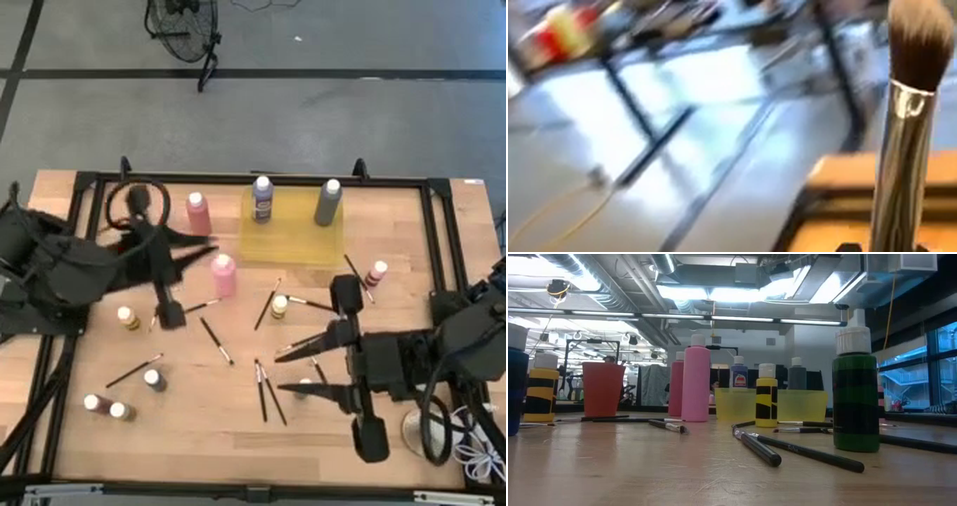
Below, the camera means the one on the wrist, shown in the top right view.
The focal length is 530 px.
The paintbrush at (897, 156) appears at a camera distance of 0.07 m.
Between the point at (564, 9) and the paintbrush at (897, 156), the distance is 2.74 m.
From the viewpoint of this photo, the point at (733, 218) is 2.48 m away.
